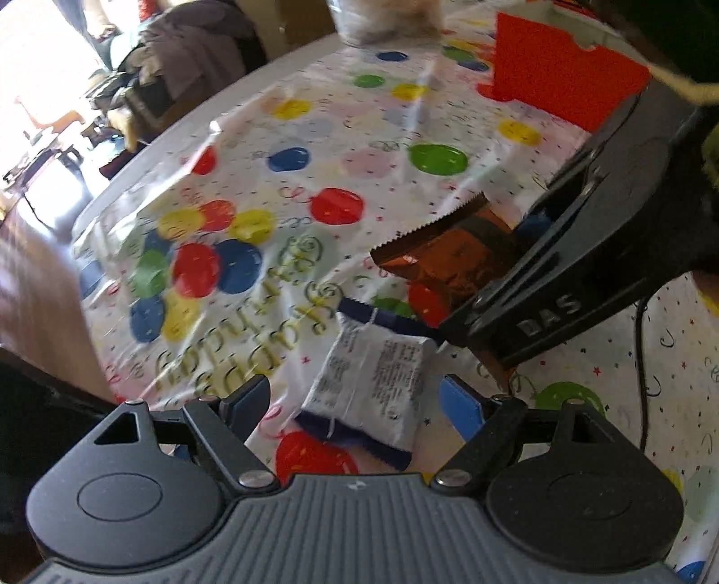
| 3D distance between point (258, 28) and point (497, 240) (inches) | 91 |
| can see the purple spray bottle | NO. |
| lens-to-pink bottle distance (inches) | Not in the image. |
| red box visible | YES. |
